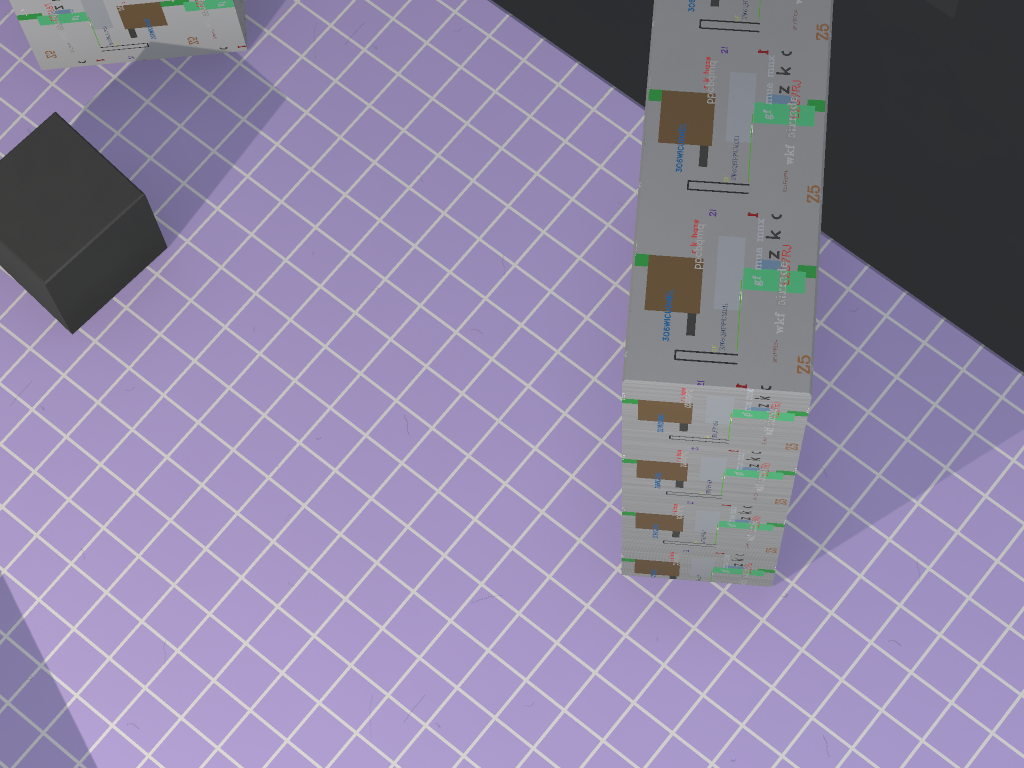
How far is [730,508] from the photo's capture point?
86.2 cm

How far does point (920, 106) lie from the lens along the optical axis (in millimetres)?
1223

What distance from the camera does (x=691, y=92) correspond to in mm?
789

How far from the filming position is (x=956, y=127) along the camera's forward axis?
1.215 m

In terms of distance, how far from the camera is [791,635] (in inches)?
37.04

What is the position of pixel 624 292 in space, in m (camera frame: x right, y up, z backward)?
(0.045, 0.037, -0.994)

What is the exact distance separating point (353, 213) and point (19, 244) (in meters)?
0.138

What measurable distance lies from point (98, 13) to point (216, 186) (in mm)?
84

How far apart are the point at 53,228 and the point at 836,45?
17.75 inches

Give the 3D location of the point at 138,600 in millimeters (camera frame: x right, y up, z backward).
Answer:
(-144, -84, -956)

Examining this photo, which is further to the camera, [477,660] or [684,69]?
[477,660]

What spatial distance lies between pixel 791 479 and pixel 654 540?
9.3cm

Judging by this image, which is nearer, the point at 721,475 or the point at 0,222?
the point at 721,475

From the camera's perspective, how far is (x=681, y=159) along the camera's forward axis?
78.1 centimetres

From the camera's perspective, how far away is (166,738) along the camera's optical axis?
93.6 cm

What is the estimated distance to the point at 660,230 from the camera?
2.534 ft
